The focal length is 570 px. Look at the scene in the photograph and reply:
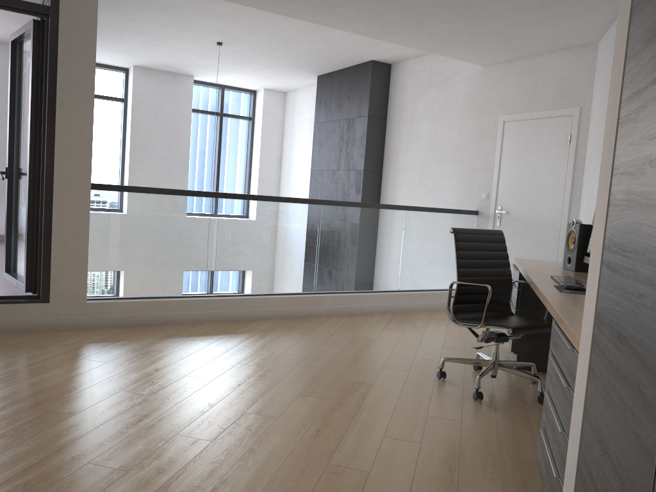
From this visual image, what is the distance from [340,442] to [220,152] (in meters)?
8.45

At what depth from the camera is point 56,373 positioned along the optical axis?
3.27 m

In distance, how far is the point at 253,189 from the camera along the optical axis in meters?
10.7

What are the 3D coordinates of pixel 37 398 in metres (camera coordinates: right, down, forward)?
(-1.48, 0.78, 2.90)

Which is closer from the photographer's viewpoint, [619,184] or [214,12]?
[619,184]

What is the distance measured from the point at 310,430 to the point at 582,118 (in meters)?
4.07

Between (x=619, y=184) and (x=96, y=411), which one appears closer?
(x=619, y=184)

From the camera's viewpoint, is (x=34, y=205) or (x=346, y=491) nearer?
(x=346, y=491)

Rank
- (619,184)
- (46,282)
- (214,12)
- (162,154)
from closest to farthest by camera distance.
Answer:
(619,184) < (46,282) < (214,12) < (162,154)

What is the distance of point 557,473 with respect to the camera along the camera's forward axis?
190 cm

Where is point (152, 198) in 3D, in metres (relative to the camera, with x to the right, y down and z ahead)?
(-1.40, -0.38, 4.55)

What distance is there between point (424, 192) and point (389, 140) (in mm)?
1078

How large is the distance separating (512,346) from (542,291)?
1420 millimetres

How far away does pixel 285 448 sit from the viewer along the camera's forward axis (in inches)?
100

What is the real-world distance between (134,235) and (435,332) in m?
2.70

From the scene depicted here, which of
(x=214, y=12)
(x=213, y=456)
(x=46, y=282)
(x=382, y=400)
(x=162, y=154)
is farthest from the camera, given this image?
(x=162, y=154)

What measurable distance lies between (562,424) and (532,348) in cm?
225

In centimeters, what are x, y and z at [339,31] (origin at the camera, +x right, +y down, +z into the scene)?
(13, -243, 645)

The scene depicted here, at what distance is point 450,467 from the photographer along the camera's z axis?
2.47 metres

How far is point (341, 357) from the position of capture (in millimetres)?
4055

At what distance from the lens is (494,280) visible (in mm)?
3748

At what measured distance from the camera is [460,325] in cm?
351

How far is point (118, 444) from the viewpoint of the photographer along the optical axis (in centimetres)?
245
